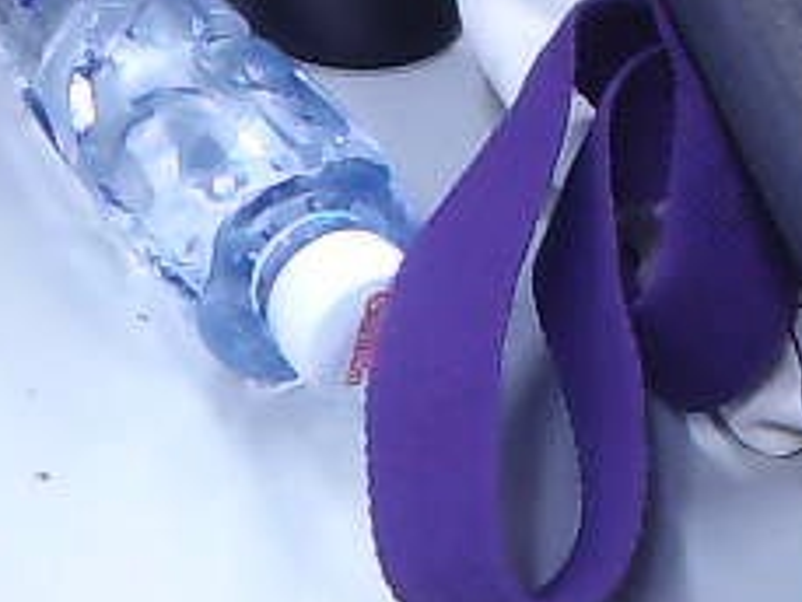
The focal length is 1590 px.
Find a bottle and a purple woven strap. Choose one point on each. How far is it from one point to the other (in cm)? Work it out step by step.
Bottle: pixel (232, 173), depth ≈ 30.3 cm
Purple woven strap: pixel (674, 313), depth ≈ 30.5 cm
Difference across the image ≈ 8.8 cm
Depth difference = 30.5 − 30.3 = 0.2 cm
Total distance = √(difference across the image² + depth difference²) = √(8.8² + 0.2²) = 8.8 cm
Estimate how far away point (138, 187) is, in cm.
31.9
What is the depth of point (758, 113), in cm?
29.5
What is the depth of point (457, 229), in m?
0.259
